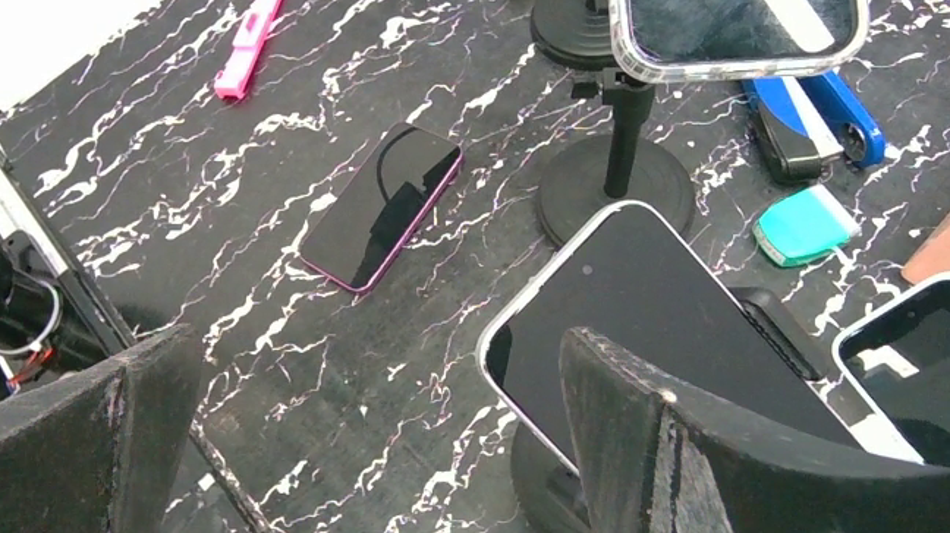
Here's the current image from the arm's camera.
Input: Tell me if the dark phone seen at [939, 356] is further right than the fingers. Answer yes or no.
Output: yes
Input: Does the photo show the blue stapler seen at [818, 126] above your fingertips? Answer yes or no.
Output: yes
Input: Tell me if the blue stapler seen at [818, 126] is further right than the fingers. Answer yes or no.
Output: yes
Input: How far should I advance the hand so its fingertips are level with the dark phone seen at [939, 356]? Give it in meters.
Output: 0.073 meters
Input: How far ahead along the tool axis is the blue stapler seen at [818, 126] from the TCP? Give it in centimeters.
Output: 27.1 centimeters
